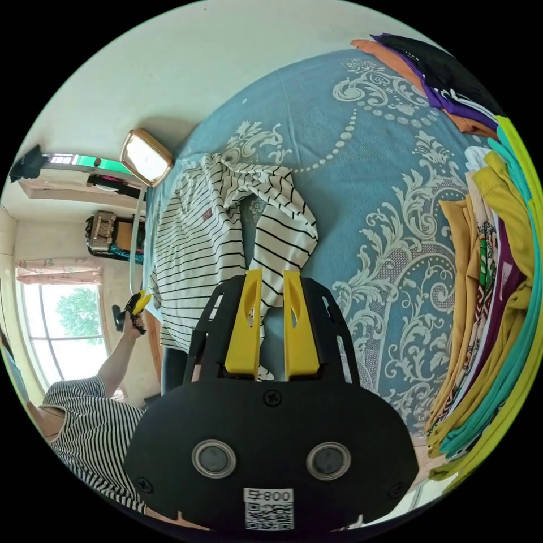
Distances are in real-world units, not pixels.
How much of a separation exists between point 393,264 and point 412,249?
3.7 cm

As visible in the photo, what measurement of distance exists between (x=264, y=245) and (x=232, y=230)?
0.360 feet

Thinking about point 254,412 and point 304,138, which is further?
point 304,138

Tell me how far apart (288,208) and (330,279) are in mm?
137

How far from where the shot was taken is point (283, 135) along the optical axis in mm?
287

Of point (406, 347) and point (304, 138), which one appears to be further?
point (304, 138)

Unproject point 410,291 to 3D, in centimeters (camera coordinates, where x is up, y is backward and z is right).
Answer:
(-2.1, -16.6, 19.0)

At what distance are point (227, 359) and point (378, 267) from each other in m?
0.22

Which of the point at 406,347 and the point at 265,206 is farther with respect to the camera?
the point at 265,206

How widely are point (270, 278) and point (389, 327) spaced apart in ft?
0.67

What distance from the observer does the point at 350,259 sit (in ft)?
0.72

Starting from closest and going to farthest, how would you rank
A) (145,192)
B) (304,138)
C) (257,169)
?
(304,138), (257,169), (145,192)

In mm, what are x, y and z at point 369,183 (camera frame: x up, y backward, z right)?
(143, -195, 152)

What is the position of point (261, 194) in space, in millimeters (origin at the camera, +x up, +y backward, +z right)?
(159, -286, -21)

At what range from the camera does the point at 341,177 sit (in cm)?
22.1

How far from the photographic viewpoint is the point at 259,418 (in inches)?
1.51

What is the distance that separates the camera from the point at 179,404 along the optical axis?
0.126 ft

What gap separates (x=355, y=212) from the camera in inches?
8.35

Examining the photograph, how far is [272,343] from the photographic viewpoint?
0.990ft

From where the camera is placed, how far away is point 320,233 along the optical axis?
247 millimetres

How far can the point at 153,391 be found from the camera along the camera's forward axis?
2.69m

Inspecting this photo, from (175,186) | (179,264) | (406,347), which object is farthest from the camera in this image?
(175,186)

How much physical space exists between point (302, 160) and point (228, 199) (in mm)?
203
